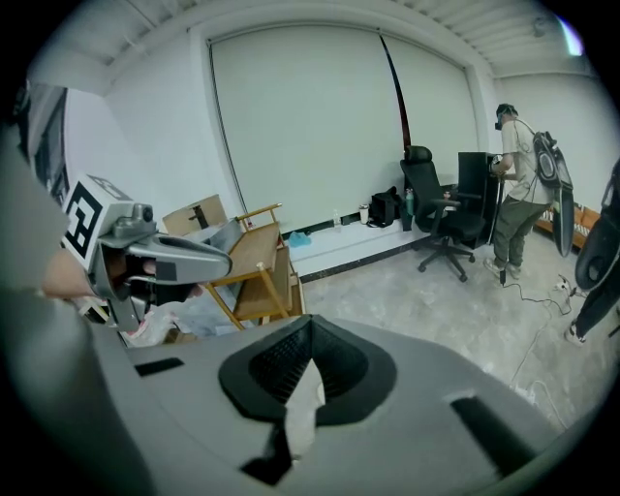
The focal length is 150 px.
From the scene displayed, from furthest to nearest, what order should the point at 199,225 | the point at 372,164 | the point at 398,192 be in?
the point at 398,192 → the point at 372,164 → the point at 199,225

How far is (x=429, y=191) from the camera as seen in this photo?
1.108 meters

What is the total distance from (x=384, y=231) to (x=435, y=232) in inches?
18.91

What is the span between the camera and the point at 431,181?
1.124 m

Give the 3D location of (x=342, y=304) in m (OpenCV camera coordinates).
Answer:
(0.270, 0.500, 1.112)

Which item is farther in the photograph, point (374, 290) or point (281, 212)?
point (281, 212)

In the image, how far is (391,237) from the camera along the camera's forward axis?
1397 millimetres

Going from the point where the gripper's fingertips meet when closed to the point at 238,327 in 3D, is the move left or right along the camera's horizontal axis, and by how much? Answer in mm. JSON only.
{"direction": "left", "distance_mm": 334}

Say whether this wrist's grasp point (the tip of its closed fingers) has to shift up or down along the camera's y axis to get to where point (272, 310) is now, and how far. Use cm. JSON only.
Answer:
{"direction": "down", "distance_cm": 25.1}

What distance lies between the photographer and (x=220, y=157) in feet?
2.972

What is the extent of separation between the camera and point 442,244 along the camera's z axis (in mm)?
1203

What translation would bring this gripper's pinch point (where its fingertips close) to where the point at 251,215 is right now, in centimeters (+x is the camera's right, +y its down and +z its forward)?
(-44.2, -27.0, 95.5)

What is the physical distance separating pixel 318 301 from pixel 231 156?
1458mm

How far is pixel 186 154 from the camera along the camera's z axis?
0.823m

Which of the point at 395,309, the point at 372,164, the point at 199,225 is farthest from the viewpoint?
the point at 372,164

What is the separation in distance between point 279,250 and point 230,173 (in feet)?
2.530

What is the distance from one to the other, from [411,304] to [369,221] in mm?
878

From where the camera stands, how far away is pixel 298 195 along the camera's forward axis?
1275mm

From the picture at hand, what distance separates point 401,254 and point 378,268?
385 mm

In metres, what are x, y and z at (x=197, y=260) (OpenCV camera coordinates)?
(-0.107, 0.016, 0.117)

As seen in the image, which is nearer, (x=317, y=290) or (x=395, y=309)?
(x=395, y=309)

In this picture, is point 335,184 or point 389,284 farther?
point 335,184

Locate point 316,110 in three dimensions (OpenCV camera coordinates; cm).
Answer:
(5.9, -115.0, 99.2)

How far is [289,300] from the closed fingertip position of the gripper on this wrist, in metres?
0.594

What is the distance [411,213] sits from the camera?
1.339m

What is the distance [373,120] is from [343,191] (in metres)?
0.789

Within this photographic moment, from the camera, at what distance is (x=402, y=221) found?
127.7cm
